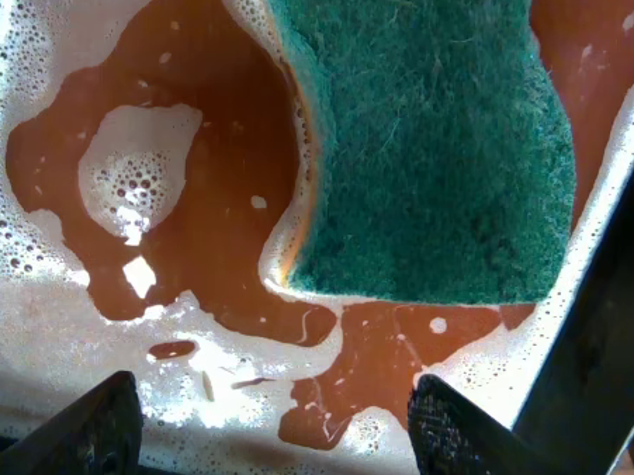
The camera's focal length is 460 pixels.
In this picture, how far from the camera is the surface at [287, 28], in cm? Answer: Approximately 10 cm.
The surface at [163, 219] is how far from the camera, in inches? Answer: It's roughly 5 in from the lens.
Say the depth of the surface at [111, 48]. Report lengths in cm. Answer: It's roughly 11 cm from the lens.
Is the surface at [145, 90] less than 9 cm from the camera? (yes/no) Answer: No
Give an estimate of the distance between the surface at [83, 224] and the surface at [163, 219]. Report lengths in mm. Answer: My estimate is 22 mm.
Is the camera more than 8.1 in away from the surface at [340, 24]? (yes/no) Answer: No
